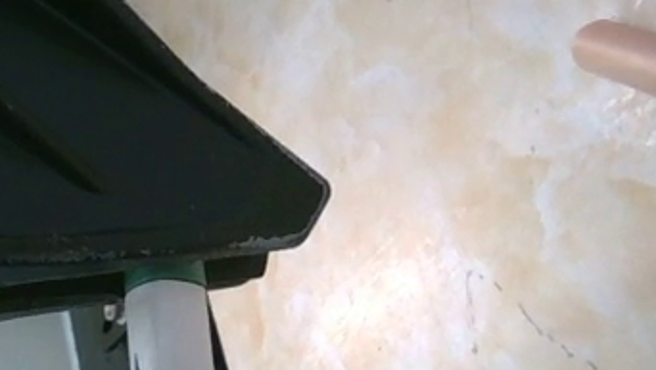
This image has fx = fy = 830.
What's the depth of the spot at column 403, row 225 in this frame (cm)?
26.1 centimeters.
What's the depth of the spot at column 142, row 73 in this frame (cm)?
12.4 centimeters.
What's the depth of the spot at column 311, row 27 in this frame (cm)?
30.2 centimeters.
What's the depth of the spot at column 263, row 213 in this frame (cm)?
12.6 centimeters.
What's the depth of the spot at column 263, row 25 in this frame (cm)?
32.4 centimeters.
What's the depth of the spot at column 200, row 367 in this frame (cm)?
12.2 centimeters.
